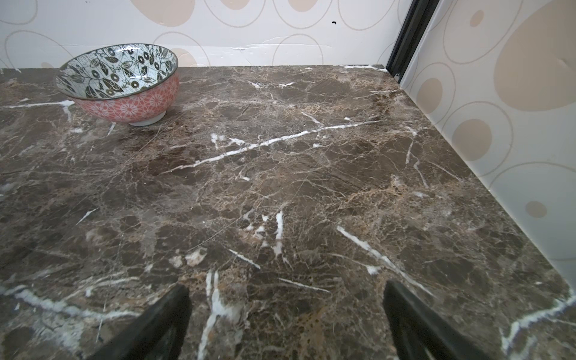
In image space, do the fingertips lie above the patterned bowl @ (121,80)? no
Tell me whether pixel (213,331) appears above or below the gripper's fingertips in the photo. below
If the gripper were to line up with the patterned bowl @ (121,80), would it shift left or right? left
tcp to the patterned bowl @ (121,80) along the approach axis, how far 224 mm
